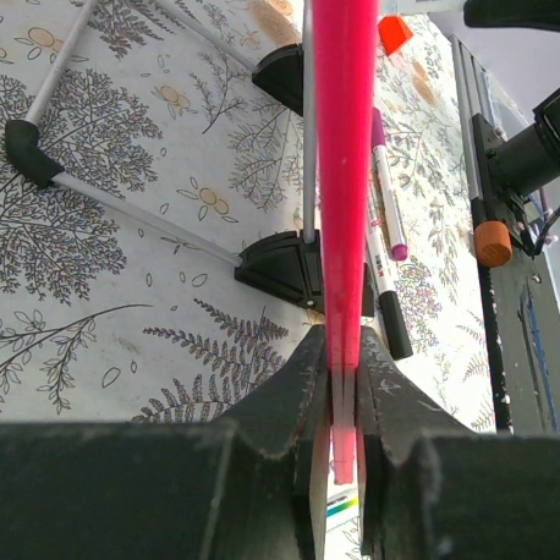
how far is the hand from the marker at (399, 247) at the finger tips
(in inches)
The marker at (399, 247) is 8.1 in away.
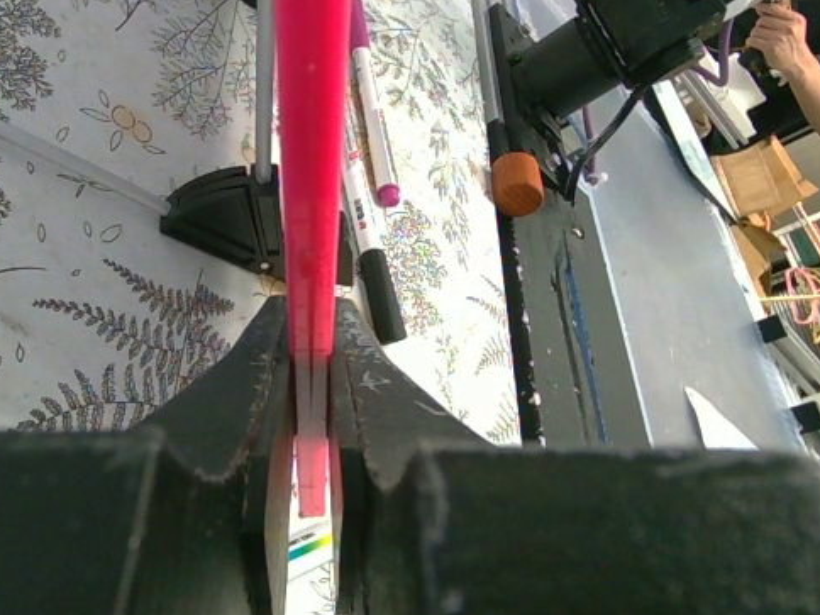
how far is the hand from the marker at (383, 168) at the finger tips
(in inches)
The marker at (383, 168) is 8.4 in away.
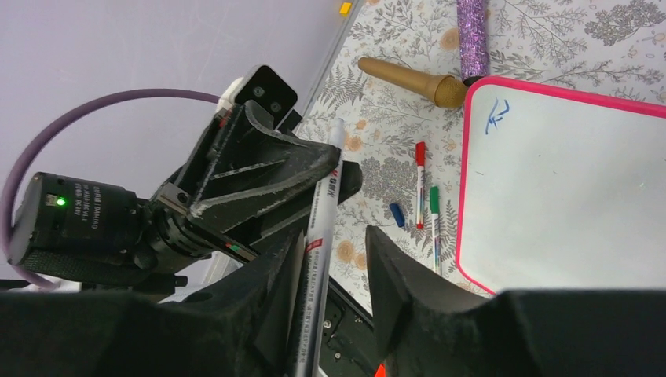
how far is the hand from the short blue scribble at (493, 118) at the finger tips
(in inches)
The short blue scribble at (493, 118) is 8.7 in away.
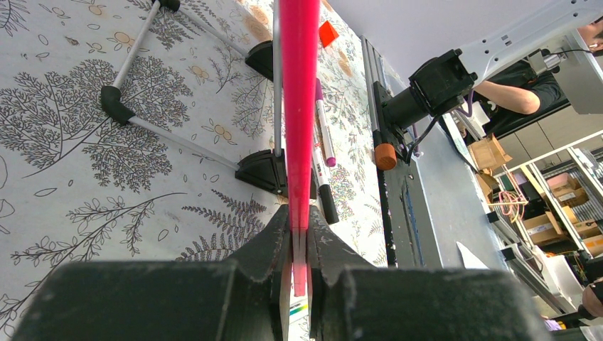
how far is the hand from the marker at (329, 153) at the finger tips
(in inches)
The marker at (329, 153) is 8.3 in away.
